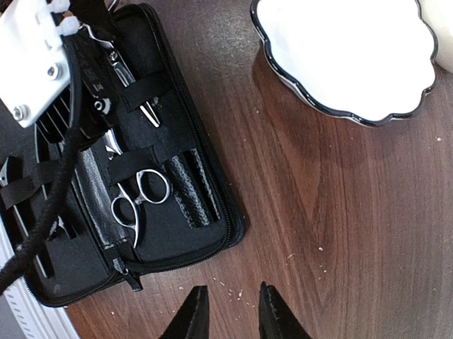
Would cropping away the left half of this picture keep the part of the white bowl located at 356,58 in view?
yes
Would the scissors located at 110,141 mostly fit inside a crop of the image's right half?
no
